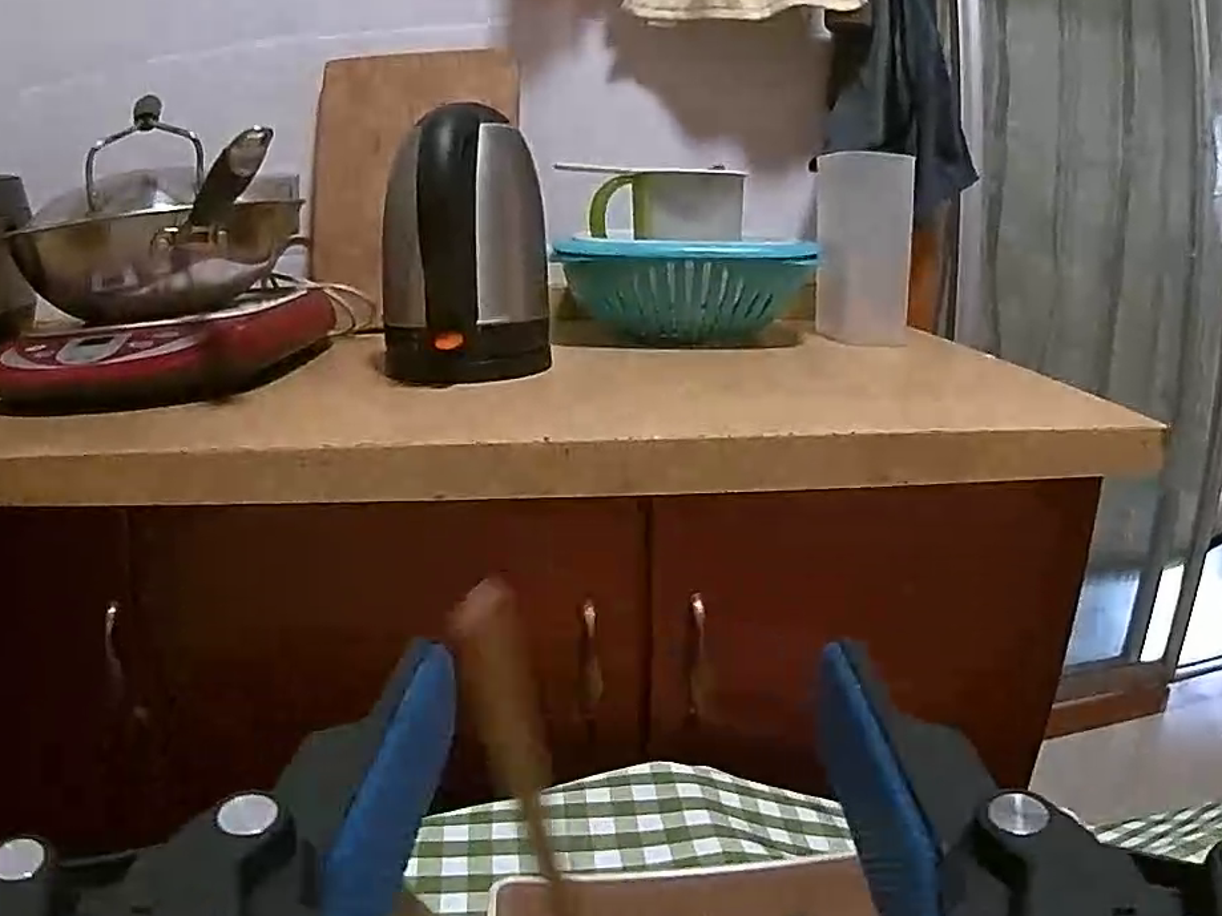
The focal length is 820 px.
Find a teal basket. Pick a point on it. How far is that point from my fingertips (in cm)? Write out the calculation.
Where the fingertips would meet: at (634, 666), depth ≈ 13.1 cm
Teal basket: at (662, 293), depth ≈ 79.7 cm
Forward = object depth − fingertip depth = 79.7 − 13.1 = 66.6 cm
Right of the fingertips ≈ 2.6 cm
Down from the fingertips ≈ -19.2 cm
Distance = √(forward² + right² + down²) = √(66.6² + 2.6² + (-19.2)²) = 69.4 cm
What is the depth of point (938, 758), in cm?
9.1
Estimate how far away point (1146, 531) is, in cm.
150.5
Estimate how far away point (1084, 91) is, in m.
1.303
